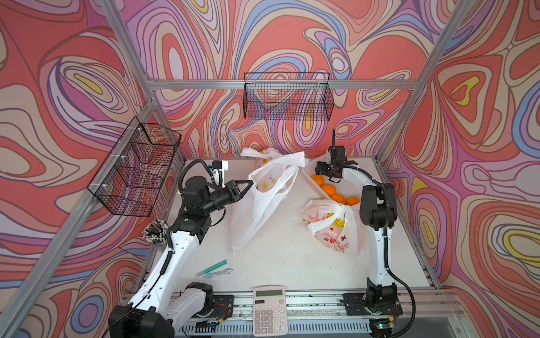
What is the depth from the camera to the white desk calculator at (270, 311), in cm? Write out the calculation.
True span ≈ 11.9 cm
Edge pixels: (252, 311), (287, 311)
Span in the image = 287 - 252 = 35 px
Focal length ≈ 210 px
Distance = focal length * true span / span in the image = 210 * 11.9 / 35 = 71.4 cm
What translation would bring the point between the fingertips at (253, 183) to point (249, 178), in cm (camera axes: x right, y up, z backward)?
-1.5, 1.7, -0.7
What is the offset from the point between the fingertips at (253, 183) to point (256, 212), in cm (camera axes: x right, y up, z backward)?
1.1, -9.2, 3.6
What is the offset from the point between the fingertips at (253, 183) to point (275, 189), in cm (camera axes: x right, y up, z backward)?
7.4, -1.5, 7.7
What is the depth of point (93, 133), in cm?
65.3
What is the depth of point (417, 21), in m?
0.761
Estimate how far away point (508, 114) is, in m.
0.579
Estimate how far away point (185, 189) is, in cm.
54.1
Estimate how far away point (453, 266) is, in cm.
76.5
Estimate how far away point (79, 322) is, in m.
0.590
